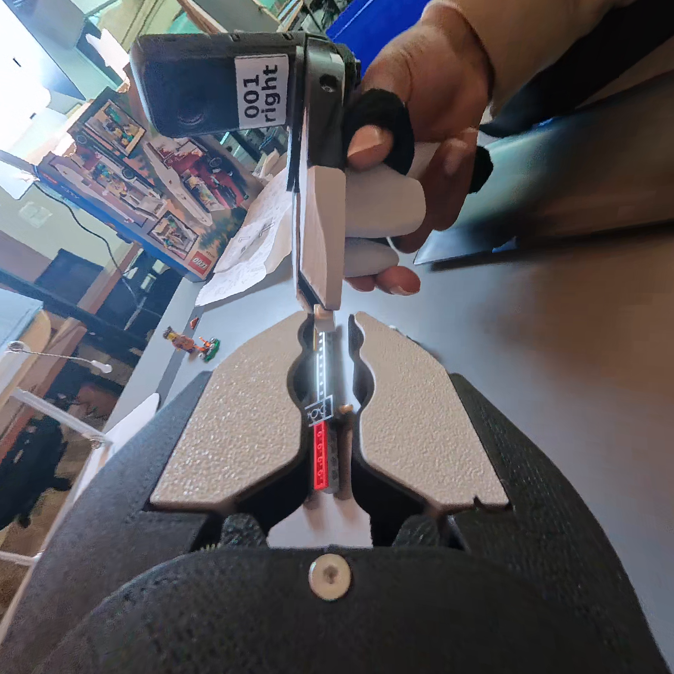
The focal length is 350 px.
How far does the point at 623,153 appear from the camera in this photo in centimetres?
18.4

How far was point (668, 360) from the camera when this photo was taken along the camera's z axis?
0.14m

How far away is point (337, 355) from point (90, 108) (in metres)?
0.54

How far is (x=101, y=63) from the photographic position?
156.34 inches

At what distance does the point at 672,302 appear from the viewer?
0.14 meters

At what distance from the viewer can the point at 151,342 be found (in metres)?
0.63

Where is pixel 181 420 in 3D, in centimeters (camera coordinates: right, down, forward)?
(-3.6, 1.9, 7.9)

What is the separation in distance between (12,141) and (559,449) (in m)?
0.90

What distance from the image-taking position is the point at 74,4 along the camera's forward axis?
4118mm

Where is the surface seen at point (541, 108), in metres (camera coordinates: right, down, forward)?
(0.147, -0.164, 0.254)

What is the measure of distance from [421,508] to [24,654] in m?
0.06

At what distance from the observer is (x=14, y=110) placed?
58.5 cm

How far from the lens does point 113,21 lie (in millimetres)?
4655

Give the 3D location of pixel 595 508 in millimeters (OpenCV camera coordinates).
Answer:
(94, 63, 127)

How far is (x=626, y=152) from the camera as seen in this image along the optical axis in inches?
7.23

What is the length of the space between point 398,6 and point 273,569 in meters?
0.81

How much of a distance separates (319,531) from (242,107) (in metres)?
0.25
